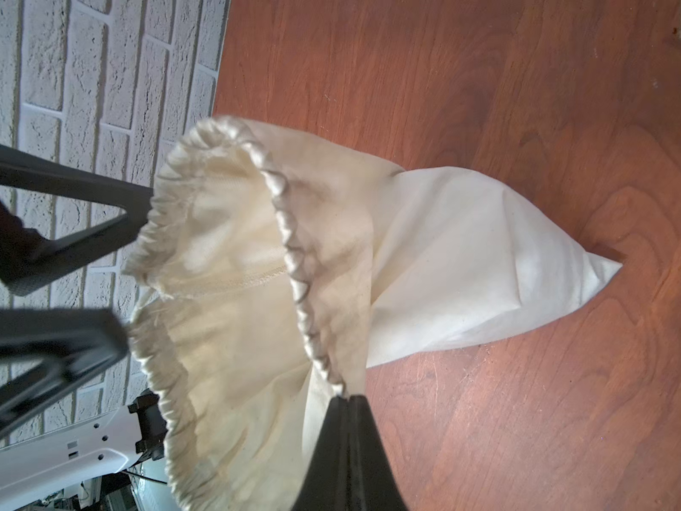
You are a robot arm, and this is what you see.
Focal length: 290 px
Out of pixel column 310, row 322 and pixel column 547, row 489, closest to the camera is pixel column 310, row 322.
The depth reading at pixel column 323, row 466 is 62 millimeters.
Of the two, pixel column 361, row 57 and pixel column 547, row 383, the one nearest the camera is pixel column 547, row 383.
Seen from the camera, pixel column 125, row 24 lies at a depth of 492 millimeters.
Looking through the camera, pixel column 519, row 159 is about 241 millimeters away.
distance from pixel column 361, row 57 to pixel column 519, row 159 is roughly 221 millimeters
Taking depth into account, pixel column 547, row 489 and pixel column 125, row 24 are 805 millimeters apart.
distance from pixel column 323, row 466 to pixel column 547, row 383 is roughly 246 millimeters
